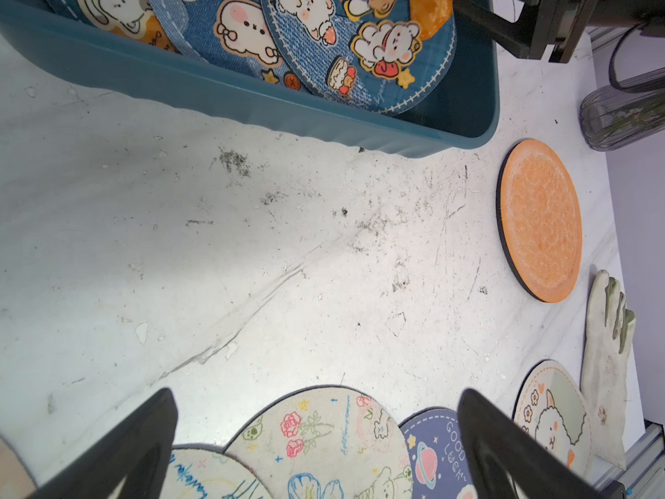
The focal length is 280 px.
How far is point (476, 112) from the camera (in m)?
0.252
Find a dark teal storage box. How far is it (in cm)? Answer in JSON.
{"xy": [82, 54], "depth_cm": 12.2}
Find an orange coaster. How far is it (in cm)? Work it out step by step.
Location: (539, 221)
Opposite edges: (529, 139), (549, 301)
Size in pixels = √((549 - 529)² + (301 - 139)²) = 163 px
Real size ≈ 21.1 cm
Distance from the camera = focal length · real size / size in pixels = 280 · 21.1 / 163 = 36.2 cm
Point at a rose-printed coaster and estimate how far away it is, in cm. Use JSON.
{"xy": [323, 445], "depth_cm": 21.2}
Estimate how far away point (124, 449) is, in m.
0.070
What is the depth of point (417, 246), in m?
0.281
